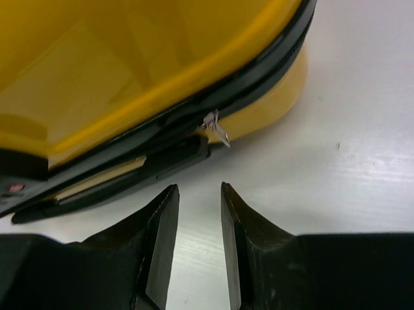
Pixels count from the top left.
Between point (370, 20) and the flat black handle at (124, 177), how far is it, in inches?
10.1 inches.
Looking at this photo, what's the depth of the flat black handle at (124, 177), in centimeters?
20.3 centimeters.
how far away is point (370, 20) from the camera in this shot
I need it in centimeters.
23.3 centimeters.
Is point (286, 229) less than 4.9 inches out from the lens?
Nope.
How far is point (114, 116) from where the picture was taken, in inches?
5.5 inches.
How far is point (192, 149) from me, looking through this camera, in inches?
6.9 inches.
